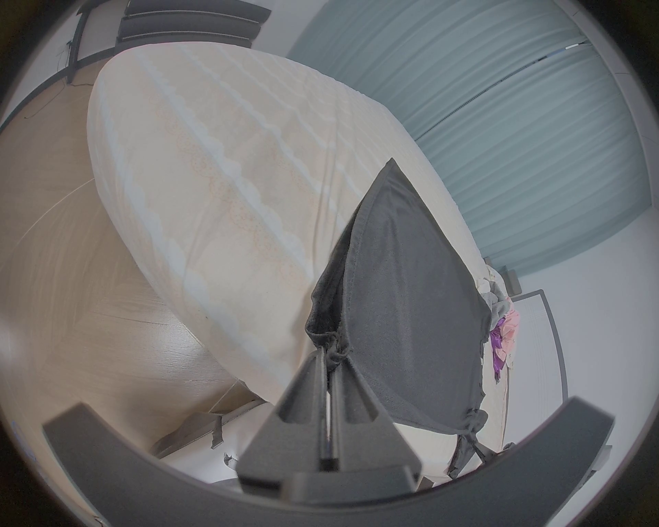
The camera sees pixel (231,116) at a depth of 14.2 cm.
Pixel (204,118) is at a depth of 12.2 cm.
Of the two, pixel (407,301) and pixel (366,141), the farther is pixel (366,141).
